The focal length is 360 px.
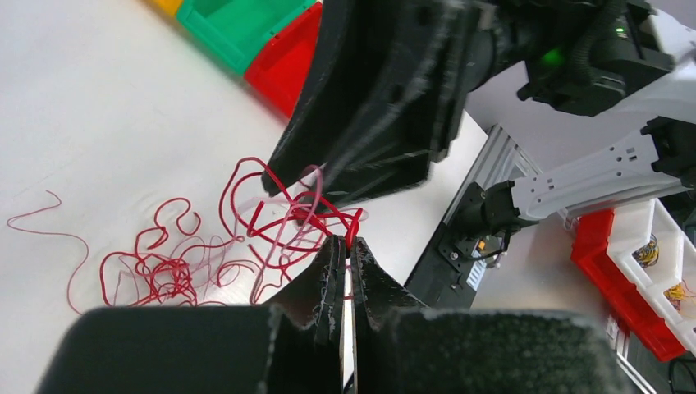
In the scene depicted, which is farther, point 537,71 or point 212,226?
point 212,226

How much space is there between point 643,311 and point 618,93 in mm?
835

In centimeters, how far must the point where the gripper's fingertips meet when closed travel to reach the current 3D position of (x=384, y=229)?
45.2

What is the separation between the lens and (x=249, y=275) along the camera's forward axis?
1.535ft

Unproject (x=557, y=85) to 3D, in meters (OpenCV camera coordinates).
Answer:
(0.129, -0.072, 0.223)

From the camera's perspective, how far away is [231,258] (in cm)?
46.3

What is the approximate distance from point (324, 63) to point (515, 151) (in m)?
0.79

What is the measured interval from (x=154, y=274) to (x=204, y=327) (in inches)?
17.66

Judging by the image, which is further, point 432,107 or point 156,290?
point 156,290

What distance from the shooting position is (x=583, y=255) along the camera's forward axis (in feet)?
2.62

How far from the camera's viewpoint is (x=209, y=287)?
0.44 m

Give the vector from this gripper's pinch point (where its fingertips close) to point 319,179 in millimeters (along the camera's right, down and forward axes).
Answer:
(-15, -29, 31)

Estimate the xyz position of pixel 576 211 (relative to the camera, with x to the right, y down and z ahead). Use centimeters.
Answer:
(55.5, 2.7, 87.8)

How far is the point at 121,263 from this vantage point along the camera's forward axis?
402mm

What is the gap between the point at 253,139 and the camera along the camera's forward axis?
20.77 inches

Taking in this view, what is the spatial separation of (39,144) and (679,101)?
0.62 m

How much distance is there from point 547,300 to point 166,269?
0.73m

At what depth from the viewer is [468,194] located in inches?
28.26

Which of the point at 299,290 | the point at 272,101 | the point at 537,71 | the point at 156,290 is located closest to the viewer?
the point at 299,290

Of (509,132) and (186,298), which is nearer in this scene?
(186,298)

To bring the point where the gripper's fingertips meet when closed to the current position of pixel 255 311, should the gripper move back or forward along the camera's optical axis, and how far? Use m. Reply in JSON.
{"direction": "back", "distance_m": 0.116}

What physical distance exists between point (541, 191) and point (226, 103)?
0.49 meters

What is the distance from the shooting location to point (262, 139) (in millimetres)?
535

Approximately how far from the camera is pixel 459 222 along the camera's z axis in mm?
670

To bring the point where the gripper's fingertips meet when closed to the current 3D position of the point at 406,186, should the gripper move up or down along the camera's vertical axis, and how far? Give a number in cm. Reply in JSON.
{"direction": "up", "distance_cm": 2.6}

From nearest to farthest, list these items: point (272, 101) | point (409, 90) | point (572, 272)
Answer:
point (409, 90) < point (272, 101) < point (572, 272)

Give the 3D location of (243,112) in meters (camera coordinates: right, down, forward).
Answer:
(-0.165, -0.133, 0.533)
